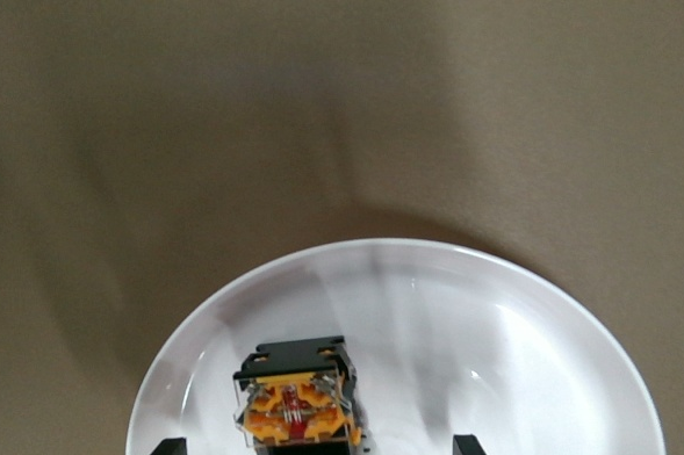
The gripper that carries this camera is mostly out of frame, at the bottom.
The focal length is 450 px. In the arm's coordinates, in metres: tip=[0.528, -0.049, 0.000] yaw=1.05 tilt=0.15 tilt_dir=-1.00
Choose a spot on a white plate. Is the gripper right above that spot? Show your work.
White plate: at (467, 345)
Going straight down, the gripper lands at: (320, 443)
Offset right in the picture ≈ 0.052 m
Offset up in the picture ≈ 0.038 m
Picture right, in the arm's axes = (cos(yaw), sin(yaw)) = (cos(1.05), sin(1.05)) = (0.498, 0.867)
Picture up, in the arm's axes = (-sin(yaw), cos(yaw)) = (-0.867, 0.498)
Move = offset right × picture right + offset up × picture up = 0.052 × (0.498, 0.867) + 0.038 × (-0.867, 0.498) = (-0.007, 0.064) m
New position = tip + move = (0.528, -0.049) + (-0.007, 0.064) = (0.521, 0.015) m
Length of the move = √((-0.007)² + 0.064²) = 0.064 m
Lined up (within 0.02 m)? 0.064 ≥ 0.02, so no
